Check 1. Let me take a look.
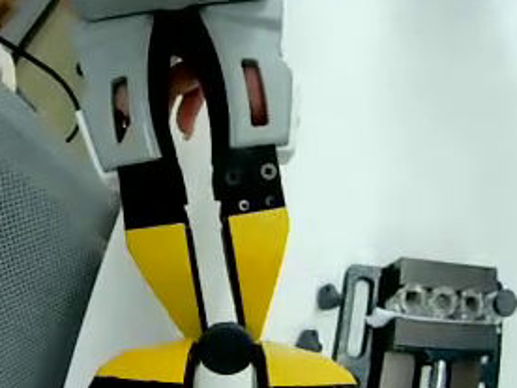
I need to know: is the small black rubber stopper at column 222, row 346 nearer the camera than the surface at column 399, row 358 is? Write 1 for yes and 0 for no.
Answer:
1
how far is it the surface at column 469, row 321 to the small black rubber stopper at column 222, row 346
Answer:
19.3 centimeters.
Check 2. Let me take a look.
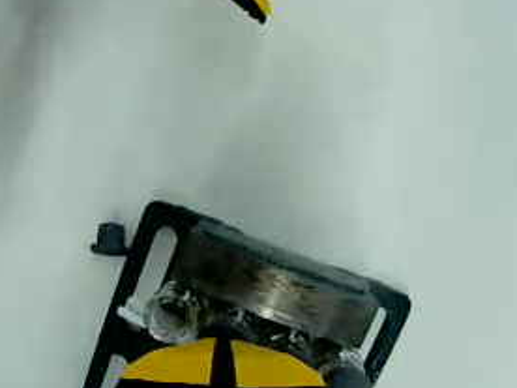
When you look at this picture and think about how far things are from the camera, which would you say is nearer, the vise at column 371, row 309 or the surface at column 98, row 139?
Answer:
The vise at column 371, row 309.
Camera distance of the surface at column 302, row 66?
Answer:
19.1 centimeters.
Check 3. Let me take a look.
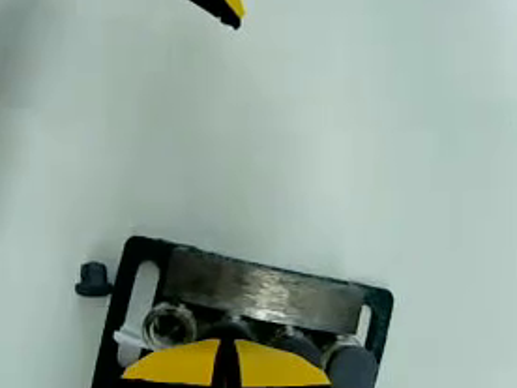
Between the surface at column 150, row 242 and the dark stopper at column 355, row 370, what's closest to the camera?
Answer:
The dark stopper at column 355, row 370.
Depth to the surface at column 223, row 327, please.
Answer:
13.0 centimeters.
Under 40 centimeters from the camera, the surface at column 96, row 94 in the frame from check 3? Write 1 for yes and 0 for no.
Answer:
1
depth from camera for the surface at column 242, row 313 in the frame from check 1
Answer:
13.1 centimeters.
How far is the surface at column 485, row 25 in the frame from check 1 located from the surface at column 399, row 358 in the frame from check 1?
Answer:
43.3 centimeters.
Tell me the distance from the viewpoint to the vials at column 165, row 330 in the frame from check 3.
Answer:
13.3 centimeters.
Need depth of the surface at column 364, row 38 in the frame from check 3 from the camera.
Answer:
22.6 centimeters.
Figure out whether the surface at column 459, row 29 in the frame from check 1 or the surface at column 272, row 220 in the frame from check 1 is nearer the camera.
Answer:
The surface at column 272, row 220 in the frame from check 1.
